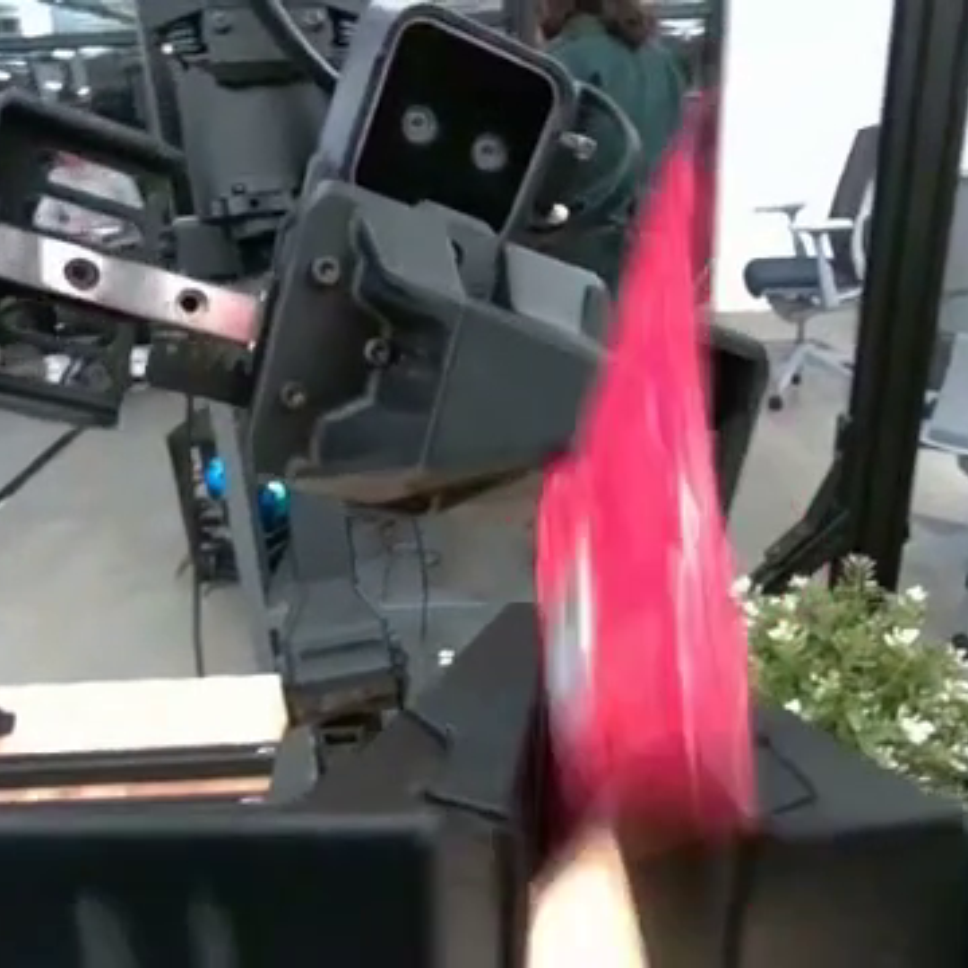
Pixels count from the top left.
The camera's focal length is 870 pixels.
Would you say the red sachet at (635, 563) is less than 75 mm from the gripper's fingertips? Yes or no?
yes
